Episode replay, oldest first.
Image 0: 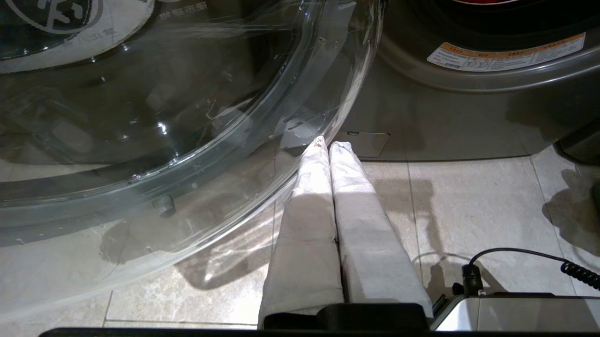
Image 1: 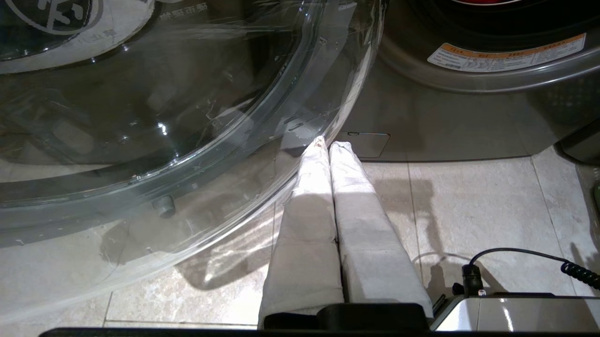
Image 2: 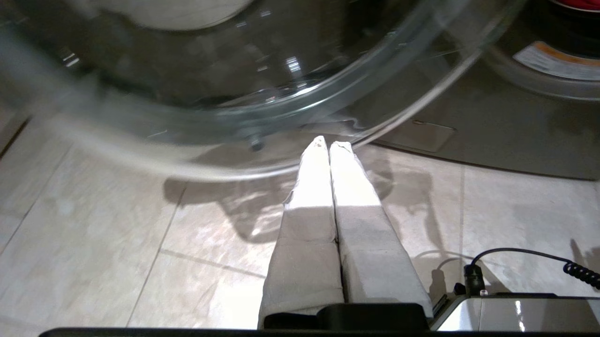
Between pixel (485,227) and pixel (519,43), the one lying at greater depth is pixel (485,227).
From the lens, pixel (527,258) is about 0.697 metres away.
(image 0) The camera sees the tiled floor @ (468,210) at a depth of 0.744 metres.
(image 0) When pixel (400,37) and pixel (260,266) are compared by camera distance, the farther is pixel (260,266).
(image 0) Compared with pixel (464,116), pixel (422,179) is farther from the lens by 0.172 metres.
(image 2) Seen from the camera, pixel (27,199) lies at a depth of 0.740 metres.
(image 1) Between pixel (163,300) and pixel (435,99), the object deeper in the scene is pixel (163,300).
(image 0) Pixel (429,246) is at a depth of 0.706 metres.
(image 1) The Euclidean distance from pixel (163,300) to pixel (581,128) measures 1.053 metres.
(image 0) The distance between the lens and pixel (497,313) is 0.413 metres.
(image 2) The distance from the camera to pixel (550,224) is 0.731 metres.
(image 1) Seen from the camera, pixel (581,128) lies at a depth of 0.745 metres.
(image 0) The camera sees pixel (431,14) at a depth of 0.430 metres.
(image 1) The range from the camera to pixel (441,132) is 0.652 metres.
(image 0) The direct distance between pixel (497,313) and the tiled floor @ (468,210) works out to 0.372 metres.
